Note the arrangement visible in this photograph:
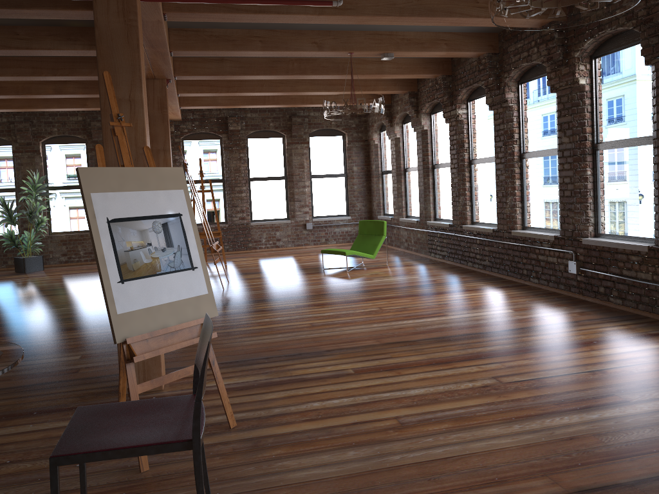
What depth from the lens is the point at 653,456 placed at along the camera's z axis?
110 inches

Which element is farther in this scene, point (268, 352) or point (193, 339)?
point (268, 352)

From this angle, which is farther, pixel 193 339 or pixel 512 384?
pixel 512 384

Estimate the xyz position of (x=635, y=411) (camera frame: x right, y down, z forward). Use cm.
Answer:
(178, 111, 332)

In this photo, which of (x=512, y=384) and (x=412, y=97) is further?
(x=412, y=97)

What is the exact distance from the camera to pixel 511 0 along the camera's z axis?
3.03 m

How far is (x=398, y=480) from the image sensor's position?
2.67 m

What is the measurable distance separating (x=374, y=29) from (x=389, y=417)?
210 inches

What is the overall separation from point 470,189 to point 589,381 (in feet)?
18.5

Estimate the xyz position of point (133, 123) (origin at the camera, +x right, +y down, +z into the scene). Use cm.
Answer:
(-136, -68, 396)

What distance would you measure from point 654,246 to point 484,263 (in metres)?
3.31

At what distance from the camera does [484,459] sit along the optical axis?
112 inches

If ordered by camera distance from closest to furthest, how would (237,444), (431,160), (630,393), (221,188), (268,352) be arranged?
(237,444) < (630,393) < (268,352) < (431,160) < (221,188)

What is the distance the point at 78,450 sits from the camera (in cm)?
152

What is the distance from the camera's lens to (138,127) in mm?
3973

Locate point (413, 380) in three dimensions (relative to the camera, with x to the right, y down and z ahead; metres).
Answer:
(0.59, 1.13, 4.03)

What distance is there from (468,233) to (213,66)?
4680 mm

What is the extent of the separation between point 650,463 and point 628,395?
2.98 ft

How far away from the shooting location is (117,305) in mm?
2983

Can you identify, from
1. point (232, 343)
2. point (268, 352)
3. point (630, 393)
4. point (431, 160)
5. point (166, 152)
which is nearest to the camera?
point (630, 393)

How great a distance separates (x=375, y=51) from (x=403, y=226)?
517 centimetres

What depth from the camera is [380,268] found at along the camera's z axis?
9623mm

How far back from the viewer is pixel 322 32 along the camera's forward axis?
7.21 metres
